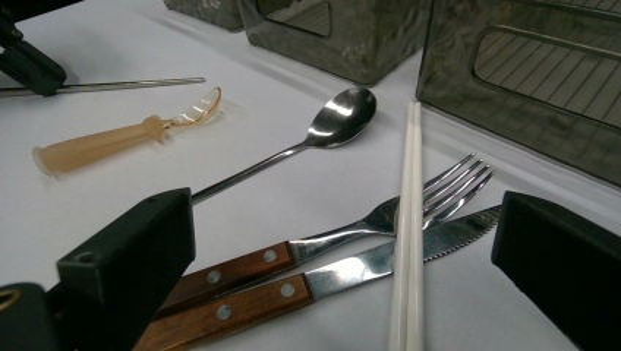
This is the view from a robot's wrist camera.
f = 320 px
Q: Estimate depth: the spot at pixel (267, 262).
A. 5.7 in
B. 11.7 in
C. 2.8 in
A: A. 5.7 in
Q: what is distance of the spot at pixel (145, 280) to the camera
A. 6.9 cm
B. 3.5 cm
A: A. 6.9 cm
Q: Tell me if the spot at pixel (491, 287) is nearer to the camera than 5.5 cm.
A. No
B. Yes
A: A. No
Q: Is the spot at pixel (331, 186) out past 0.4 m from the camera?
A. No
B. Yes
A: A. No
